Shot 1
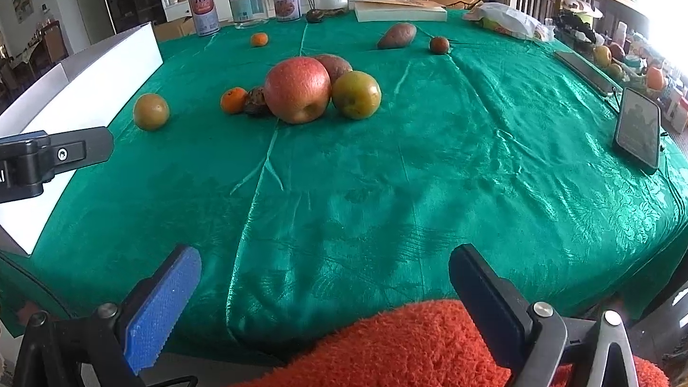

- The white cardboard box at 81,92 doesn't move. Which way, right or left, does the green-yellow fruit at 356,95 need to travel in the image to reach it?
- Left
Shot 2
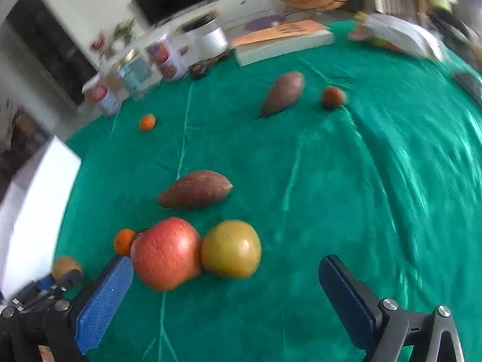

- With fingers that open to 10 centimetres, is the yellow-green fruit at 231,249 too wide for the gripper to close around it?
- Nope
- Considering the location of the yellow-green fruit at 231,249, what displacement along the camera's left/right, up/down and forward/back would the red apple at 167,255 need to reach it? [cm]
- 5.2 centimetres to the right, 0.7 centimetres up, 0.4 centimetres back
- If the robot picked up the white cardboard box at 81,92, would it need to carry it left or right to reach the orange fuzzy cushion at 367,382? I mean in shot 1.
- Right
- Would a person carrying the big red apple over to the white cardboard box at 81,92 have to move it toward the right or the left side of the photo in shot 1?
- Left
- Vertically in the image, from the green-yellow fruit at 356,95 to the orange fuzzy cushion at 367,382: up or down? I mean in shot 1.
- Down
